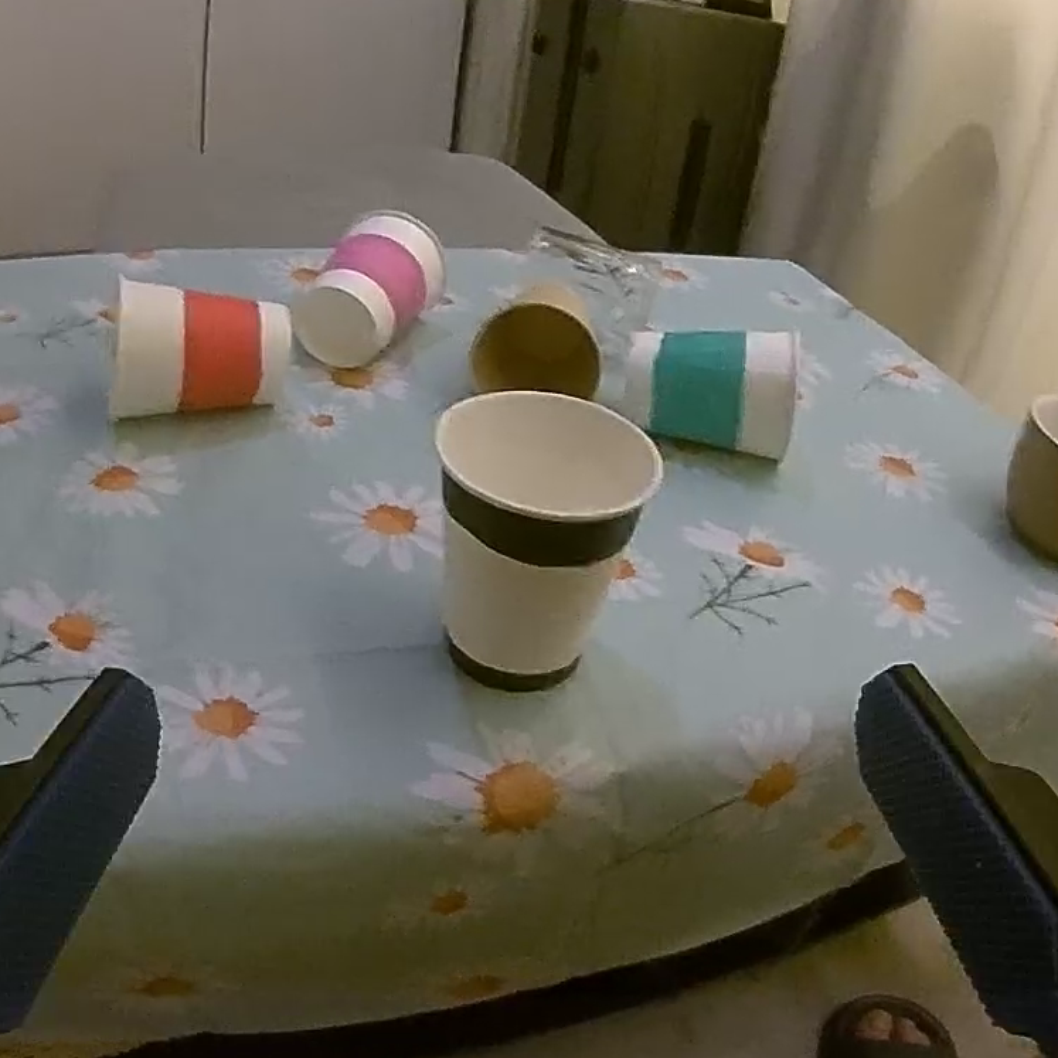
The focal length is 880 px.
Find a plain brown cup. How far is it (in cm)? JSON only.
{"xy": [538, 340], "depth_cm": 46.4}
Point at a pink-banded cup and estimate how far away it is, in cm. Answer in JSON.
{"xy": [371, 305], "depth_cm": 47.7}
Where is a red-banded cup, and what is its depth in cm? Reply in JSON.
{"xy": [201, 368], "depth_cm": 40.8}
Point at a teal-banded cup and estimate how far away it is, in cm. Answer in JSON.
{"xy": [715, 394], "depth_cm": 44.5}
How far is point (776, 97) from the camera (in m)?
1.26
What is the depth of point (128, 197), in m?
0.85
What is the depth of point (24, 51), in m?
1.32
